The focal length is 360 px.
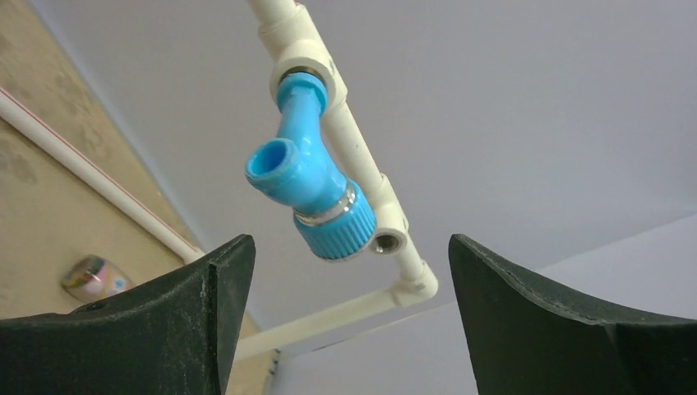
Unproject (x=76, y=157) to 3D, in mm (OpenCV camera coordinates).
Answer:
(-365, -60, 461)

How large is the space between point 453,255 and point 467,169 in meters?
0.52

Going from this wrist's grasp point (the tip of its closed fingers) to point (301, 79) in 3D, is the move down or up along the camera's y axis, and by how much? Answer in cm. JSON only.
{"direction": "up", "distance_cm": 8.0}

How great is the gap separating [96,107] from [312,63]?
0.53m

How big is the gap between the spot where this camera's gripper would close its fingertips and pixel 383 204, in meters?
0.15

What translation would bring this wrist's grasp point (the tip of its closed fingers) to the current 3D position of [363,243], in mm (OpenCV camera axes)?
(6, 5, 28)

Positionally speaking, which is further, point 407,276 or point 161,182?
point 161,182

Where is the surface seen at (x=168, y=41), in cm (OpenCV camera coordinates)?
(-29.4, -25.5, 55.8)

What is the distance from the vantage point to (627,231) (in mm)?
684

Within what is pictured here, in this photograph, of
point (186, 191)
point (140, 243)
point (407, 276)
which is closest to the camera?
point (407, 276)

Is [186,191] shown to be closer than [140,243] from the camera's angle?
No

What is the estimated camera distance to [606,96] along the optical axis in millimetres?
578

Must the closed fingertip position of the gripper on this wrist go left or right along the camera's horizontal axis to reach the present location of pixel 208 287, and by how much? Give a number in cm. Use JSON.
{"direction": "left", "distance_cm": 4.0}

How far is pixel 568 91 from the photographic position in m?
0.57

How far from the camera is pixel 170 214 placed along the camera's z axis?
0.62 m

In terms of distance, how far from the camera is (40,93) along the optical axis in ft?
1.55

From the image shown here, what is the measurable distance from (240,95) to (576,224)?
25.85 inches

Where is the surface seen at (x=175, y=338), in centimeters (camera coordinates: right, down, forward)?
(-4.3, 3.2, 8.4)

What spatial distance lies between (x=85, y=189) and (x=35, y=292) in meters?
0.16

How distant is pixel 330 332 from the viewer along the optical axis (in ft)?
2.58

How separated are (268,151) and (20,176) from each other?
454mm

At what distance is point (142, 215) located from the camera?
53.2 centimetres

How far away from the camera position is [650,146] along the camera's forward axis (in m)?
0.61

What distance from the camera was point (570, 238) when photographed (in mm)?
688

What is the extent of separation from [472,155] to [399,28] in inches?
9.45

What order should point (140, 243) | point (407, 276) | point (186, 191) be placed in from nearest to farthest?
point (407, 276)
point (140, 243)
point (186, 191)

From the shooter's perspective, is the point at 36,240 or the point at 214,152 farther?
the point at 214,152
